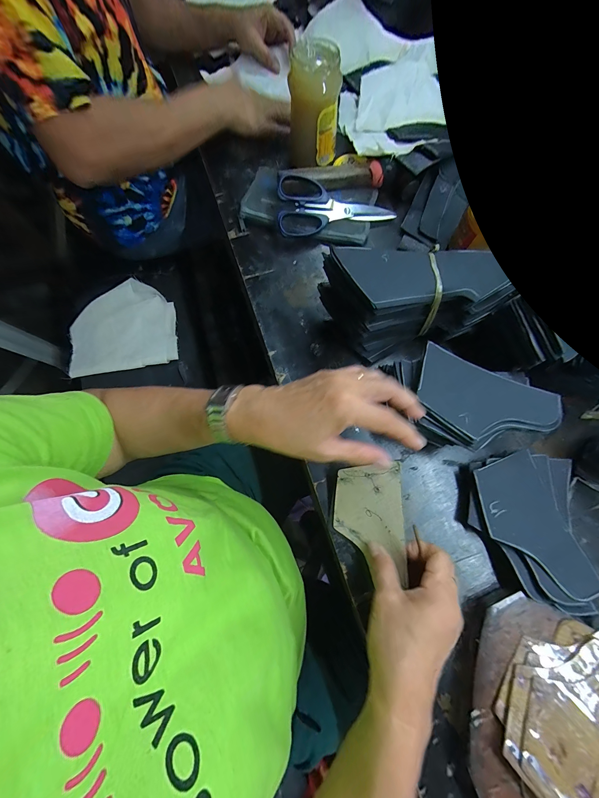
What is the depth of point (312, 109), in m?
0.375
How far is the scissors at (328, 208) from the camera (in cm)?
41.9
